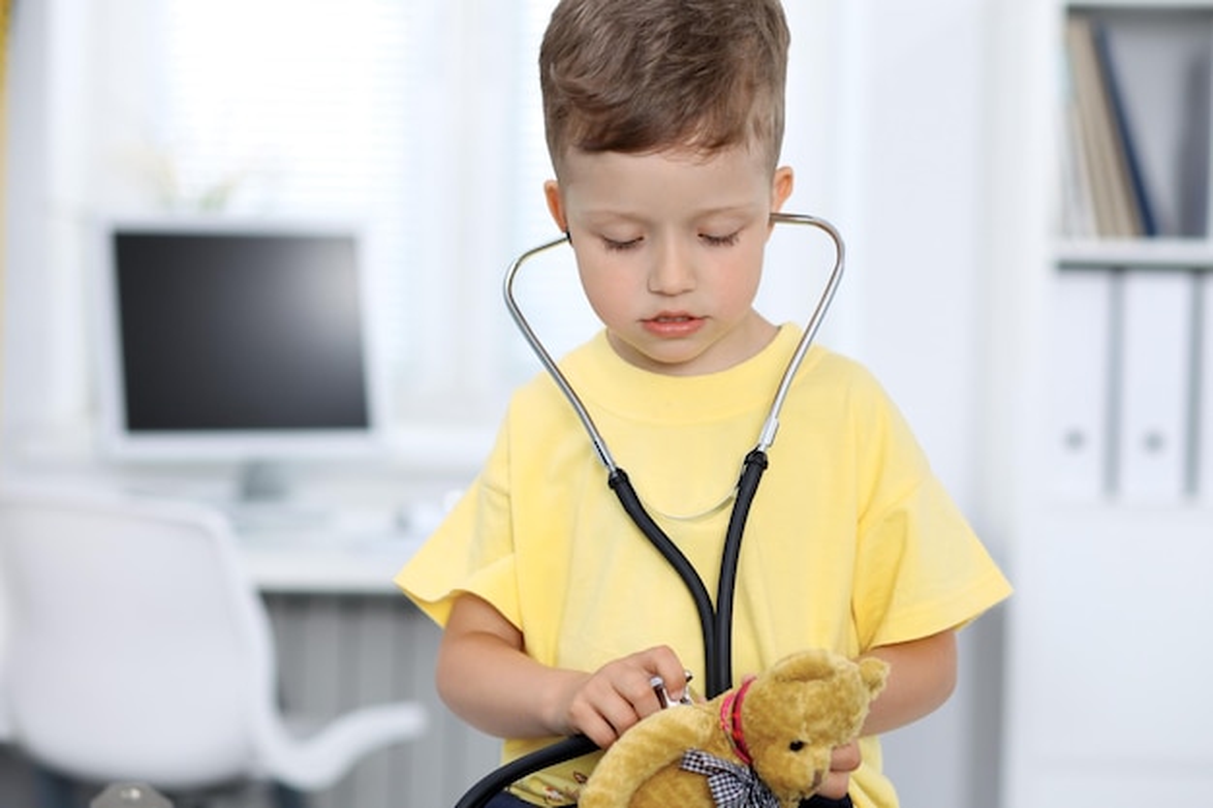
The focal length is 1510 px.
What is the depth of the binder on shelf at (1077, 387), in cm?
234.6
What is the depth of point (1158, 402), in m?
2.328
